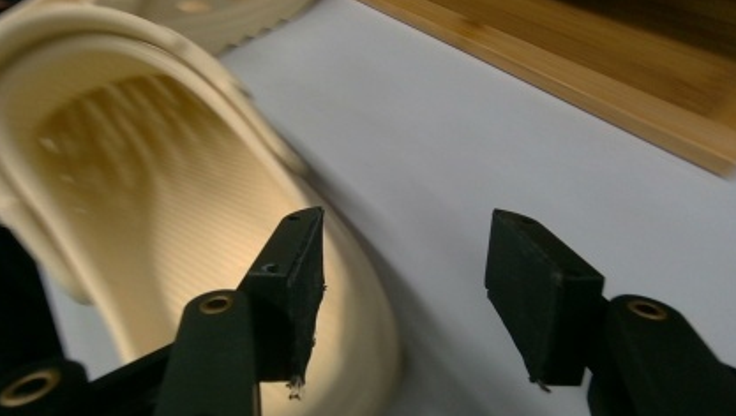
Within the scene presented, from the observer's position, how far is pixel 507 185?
19.0cm

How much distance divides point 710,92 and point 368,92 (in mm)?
183

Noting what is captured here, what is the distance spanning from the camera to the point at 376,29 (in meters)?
0.28

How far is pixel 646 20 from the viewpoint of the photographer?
0.768 feet

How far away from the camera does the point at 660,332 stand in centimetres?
6.1

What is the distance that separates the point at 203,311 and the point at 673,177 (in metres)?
0.20

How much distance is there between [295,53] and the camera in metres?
0.28

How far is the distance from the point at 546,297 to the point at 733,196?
0.16 meters

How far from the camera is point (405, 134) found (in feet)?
0.72

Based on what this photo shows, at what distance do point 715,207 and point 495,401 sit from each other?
0.13m

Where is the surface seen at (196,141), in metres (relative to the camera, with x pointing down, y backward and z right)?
(-0.035, -0.204, -0.091)

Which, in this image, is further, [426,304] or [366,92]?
[366,92]

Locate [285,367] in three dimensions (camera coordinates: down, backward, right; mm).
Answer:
(31, -74, -16)

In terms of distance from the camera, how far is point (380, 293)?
6.61 inches

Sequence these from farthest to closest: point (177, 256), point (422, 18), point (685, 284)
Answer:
point (422, 18), point (177, 256), point (685, 284)

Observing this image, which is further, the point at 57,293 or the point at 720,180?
the point at 57,293

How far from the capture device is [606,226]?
0.557 feet

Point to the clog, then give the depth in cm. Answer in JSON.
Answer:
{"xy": [145, 198], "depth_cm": 20.3}
